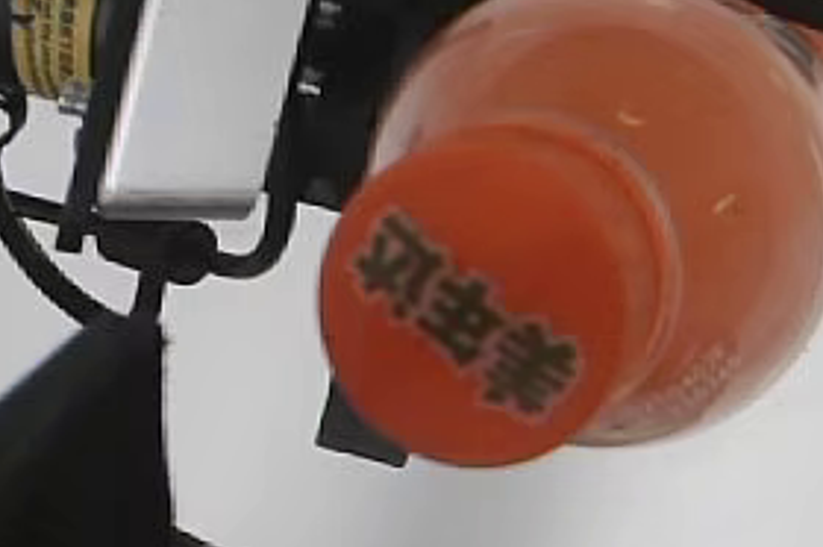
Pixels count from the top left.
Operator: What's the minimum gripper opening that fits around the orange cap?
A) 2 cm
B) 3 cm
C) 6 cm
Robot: B
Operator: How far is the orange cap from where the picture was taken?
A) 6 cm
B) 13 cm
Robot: B
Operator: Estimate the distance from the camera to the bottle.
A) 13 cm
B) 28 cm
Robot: A
